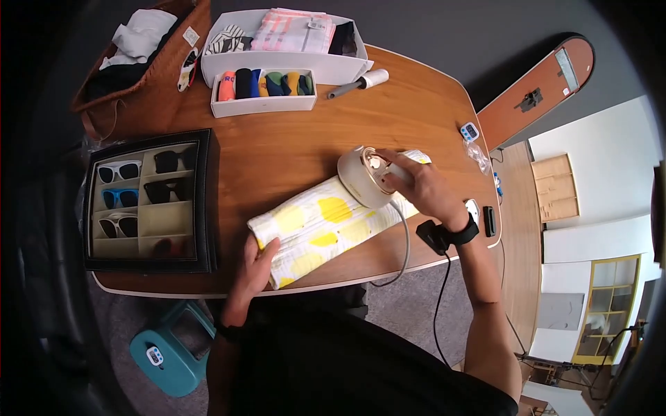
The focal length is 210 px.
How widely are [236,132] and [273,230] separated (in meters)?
0.234

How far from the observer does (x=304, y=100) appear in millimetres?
421

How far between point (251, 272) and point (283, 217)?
10.7 centimetres

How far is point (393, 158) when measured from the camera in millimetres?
330

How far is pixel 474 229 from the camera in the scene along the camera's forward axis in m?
0.291

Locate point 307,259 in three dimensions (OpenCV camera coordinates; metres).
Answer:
(-0.066, 0.081, 0.382)

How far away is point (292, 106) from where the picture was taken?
0.424 m

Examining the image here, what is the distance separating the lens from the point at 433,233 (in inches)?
12.67

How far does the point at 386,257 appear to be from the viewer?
1.558 ft

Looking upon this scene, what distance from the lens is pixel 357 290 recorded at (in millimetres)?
556

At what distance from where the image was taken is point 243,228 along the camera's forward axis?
15.04 inches

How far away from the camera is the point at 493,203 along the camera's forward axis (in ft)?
2.215

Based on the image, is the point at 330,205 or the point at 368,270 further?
the point at 368,270

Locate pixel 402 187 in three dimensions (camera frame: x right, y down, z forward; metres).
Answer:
(0.095, -0.044, 0.335)

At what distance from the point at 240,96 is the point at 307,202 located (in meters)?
0.266

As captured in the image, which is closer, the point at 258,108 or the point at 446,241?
the point at 446,241

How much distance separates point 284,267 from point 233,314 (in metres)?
0.124

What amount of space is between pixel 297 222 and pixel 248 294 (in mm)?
154

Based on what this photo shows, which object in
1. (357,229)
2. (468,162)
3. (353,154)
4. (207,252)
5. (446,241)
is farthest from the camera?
(468,162)

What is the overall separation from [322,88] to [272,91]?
0.487 feet

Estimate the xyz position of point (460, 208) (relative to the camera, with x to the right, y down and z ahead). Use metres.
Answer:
(0.182, -0.010, 0.296)

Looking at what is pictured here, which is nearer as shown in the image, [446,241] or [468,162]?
[446,241]

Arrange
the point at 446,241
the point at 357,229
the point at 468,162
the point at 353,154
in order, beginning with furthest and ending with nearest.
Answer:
the point at 468,162 > the point at 357,229 > the point at 353,154 > the point at 446,241
